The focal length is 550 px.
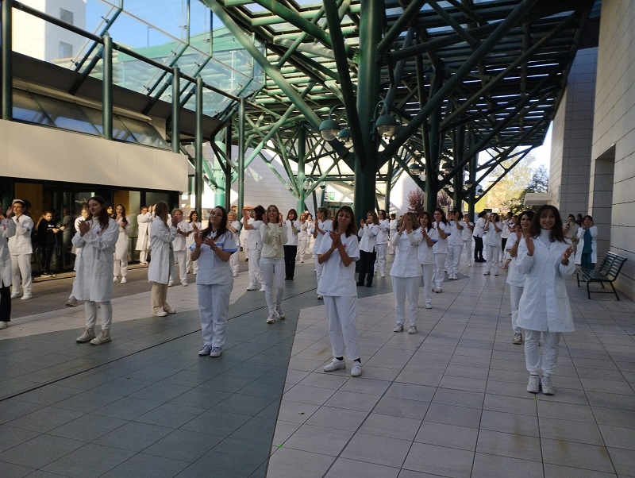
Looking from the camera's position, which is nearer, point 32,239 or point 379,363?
point 379,363

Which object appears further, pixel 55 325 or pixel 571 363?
pixel 55 325

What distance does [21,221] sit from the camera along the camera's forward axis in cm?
1059

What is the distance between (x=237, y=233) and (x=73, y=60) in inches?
260

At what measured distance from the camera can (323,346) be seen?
7.23 m

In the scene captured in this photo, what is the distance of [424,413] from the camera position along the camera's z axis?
15.8ft

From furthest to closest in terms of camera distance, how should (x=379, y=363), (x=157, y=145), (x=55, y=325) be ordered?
1. (x=157, y=145)
2. (x=55, y=325)
3. (x=379, y=363)

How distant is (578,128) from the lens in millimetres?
24188

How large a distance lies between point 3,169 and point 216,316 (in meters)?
8.49

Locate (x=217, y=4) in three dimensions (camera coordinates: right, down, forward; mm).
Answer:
(-2503, -5893, 13773)

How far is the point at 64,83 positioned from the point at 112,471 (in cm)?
1438

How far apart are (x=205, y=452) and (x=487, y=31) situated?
12.8m

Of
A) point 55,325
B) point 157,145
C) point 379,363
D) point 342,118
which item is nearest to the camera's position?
point 379,363

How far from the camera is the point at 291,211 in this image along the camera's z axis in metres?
14.3

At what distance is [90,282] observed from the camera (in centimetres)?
709

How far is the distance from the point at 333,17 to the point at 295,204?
4290 cm

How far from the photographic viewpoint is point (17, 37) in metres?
13.3

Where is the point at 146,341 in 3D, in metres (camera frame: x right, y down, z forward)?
(-2.32, 1.40, 7.45)

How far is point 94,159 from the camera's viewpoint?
49.4 ft

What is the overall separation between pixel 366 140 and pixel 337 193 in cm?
4873

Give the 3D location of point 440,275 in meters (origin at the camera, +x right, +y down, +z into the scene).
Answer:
(2.86, 0.86, 12.80)

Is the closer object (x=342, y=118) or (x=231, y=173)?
(x=231, y=173)

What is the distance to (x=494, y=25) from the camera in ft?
44.2
